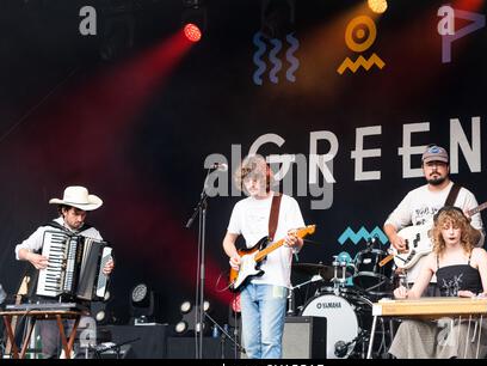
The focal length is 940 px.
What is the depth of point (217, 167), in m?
8.391
